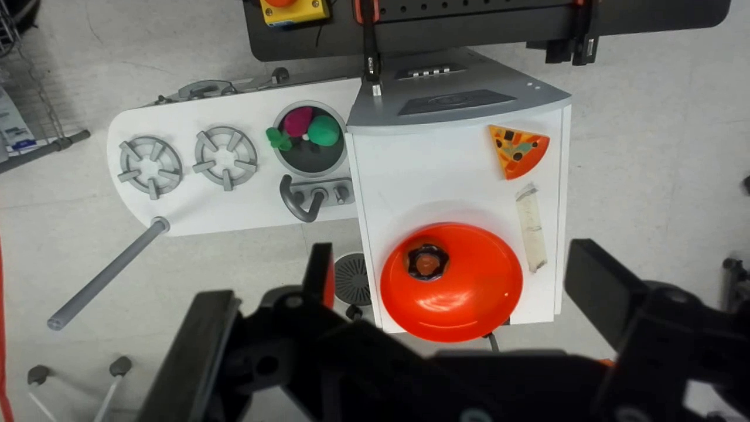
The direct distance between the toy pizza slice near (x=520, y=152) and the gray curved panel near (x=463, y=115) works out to 8 cm.
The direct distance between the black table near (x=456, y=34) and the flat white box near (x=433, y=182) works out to 20 cm.
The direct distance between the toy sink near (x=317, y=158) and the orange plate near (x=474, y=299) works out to 50 cm.
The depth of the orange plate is 59 cm.
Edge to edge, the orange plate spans 18 cm.
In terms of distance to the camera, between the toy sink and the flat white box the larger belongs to the toy sink.
